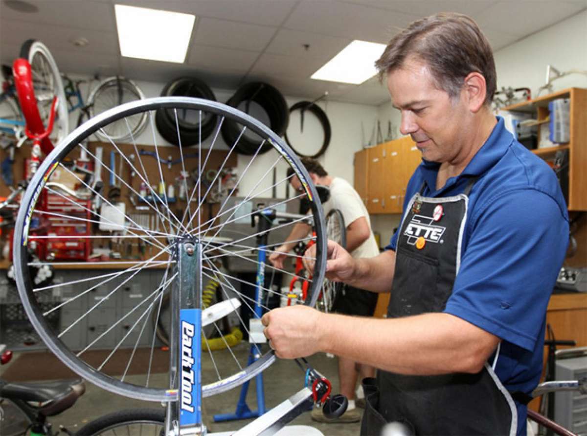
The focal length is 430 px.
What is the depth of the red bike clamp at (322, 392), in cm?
88.0
